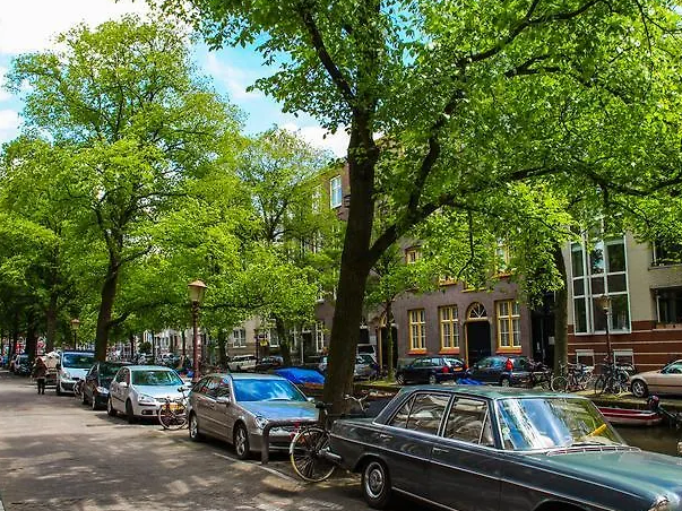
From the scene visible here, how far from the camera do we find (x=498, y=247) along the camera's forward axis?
65.4 ft

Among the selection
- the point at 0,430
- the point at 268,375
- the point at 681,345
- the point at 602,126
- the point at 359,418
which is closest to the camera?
the point at 359,418

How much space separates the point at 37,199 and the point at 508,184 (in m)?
23.7

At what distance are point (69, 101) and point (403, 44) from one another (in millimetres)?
20229

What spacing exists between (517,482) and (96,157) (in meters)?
22.0

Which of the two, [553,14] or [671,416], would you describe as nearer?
[553,14]

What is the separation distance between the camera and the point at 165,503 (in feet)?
28.9

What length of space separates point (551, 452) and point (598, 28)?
6.03 metres

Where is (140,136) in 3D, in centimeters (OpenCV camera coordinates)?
(-776, -461, 2733)

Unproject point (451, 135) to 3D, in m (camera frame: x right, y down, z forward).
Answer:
(1.72, -1.86, 10.90)

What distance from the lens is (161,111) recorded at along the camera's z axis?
2757cm

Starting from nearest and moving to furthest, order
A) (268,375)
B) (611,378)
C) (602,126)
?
1. (602,126)
2. (268,375)
3. (611,378)

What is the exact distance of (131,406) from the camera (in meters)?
18.7

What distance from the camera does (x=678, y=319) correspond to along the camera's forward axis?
30452 millimetres

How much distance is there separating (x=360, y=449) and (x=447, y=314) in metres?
34.3

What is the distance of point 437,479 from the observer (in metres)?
7.08

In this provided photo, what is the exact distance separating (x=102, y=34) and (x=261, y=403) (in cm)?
2005

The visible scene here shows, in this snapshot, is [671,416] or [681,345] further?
[681,345]

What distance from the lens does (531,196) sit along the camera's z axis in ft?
44.1

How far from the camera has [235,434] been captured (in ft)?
41.5

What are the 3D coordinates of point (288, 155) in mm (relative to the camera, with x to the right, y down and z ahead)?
(-3164, -6066, 42844)

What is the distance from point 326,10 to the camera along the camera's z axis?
33.8 ft

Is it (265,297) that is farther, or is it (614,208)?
(265,297)
